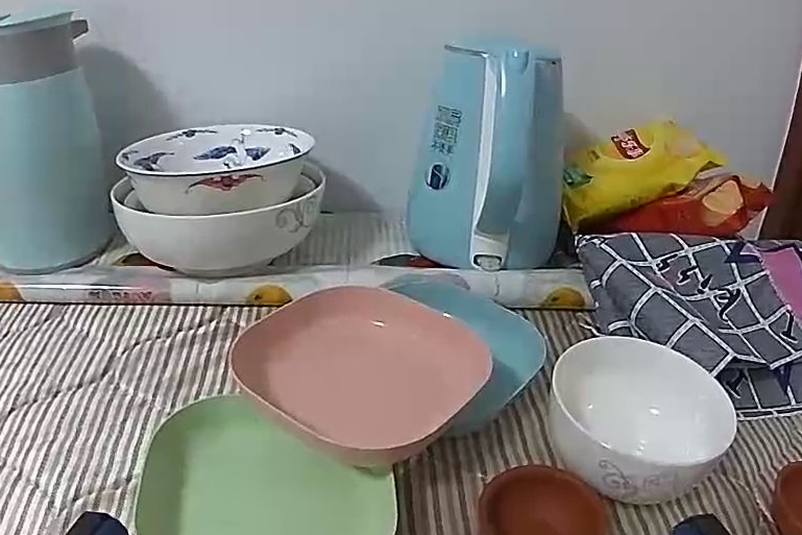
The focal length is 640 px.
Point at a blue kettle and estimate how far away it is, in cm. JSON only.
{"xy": [495, 154], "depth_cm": 45.5}
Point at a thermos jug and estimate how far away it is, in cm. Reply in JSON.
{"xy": [37, 144], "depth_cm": 47.4}
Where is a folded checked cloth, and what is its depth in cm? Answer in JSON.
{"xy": [735, 306], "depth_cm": 49.1}
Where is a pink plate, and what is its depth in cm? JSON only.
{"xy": [362, 368], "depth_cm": 40.7}
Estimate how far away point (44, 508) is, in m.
0.33
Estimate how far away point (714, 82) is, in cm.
63.4
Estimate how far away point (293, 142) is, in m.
0.58
